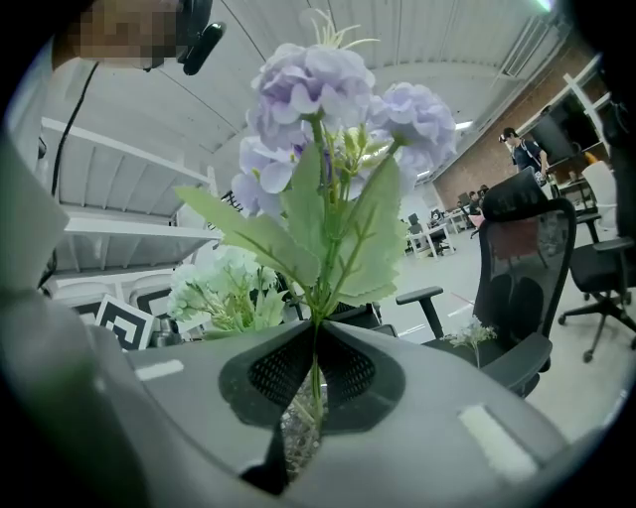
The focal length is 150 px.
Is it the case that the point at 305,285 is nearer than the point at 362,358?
No

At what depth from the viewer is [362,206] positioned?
90mm

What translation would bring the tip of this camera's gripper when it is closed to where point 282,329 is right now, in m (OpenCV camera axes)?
(-0.017, -0.003, -0.020)

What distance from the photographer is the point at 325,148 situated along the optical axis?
8.4cm

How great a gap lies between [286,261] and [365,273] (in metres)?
0.053

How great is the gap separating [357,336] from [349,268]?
0.141 feet

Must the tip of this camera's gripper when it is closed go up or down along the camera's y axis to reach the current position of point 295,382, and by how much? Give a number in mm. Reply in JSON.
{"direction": "down", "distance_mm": 38}

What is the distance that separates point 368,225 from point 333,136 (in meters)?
0.063

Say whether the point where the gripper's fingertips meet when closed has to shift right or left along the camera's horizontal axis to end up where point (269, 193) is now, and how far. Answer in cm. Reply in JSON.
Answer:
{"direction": "left", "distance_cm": 2.9}

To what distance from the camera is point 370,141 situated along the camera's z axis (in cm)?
8.4

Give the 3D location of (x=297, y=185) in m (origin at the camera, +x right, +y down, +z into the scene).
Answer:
(-0.014, -0.042, 0.089)

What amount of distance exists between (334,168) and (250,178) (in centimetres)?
6.3

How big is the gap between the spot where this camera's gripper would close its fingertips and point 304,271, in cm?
4.1

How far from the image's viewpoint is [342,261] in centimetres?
9.7

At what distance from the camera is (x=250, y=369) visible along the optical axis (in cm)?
5.0

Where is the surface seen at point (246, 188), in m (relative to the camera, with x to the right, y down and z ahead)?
(-0.056, -0.048, 0.103)

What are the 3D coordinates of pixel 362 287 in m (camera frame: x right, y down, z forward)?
(0.029, 0.025, 0.100)

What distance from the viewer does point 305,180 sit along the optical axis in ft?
0.288

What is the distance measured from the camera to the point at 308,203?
9.1 cm

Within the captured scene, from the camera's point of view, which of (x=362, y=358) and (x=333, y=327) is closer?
(x=362, y=358)

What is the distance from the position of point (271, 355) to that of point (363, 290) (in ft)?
0.229

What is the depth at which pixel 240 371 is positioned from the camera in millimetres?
47

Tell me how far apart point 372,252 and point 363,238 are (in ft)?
0.037

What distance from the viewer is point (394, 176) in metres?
0.083
